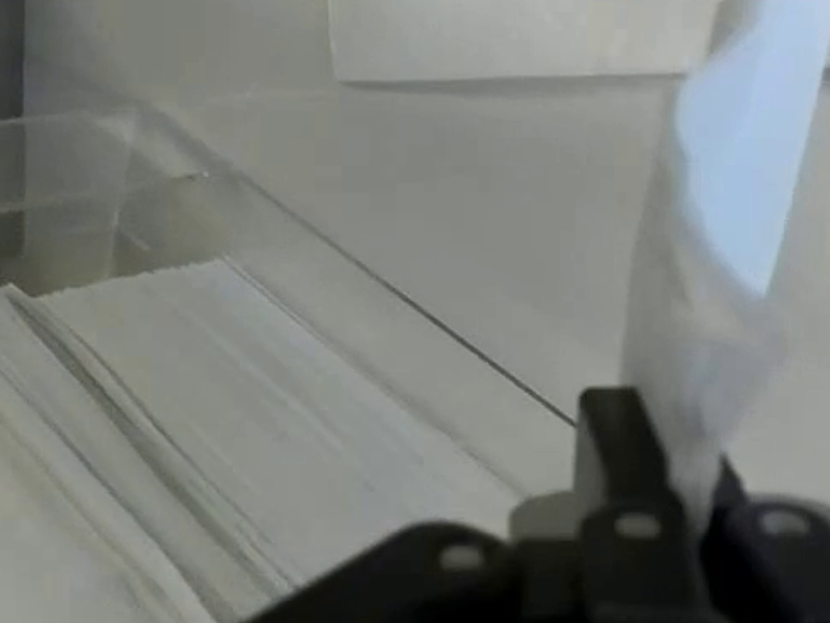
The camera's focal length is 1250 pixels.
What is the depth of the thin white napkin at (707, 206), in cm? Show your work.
True size ~ 1.8 cm
Edges: (647, 194), (789, 223)
Apparent size = sqrt((789 - 647)**2 + (223 - 194)**2) = 145 px
Distance = focal length * true size / apparent size = 1250 * 1.8 / 145 = 15.5 cm
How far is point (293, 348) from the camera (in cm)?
40.7
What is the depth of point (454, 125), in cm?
37.3
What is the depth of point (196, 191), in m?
0.46
